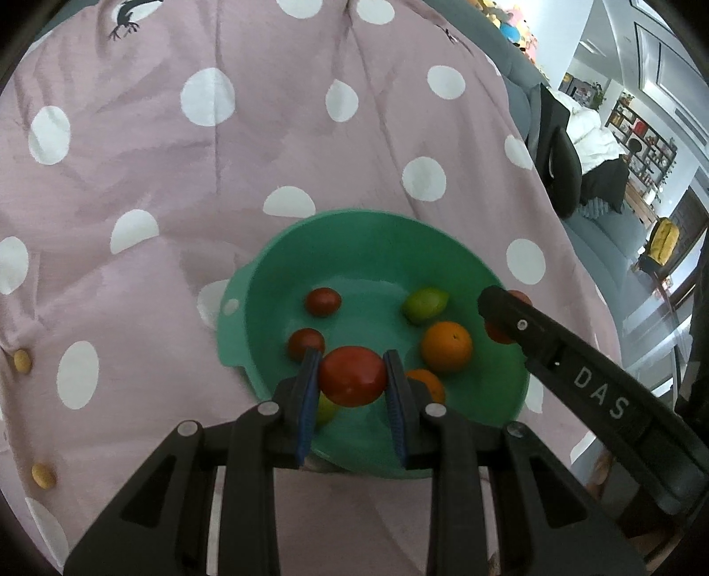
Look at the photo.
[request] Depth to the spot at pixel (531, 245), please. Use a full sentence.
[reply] The z-distance from the camera to the spot at pixel (531, 245) is 33.5 cm.
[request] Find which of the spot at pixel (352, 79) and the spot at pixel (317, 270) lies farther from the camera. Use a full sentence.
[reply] Comparing the spot at pixel (317, 270) and the spot at pixel (352, 79), the more distant object is the spot at pixel (352, 79).
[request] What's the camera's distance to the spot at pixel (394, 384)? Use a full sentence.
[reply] The spot at pixel (394, 384) sits 9.5 cm from the camera.
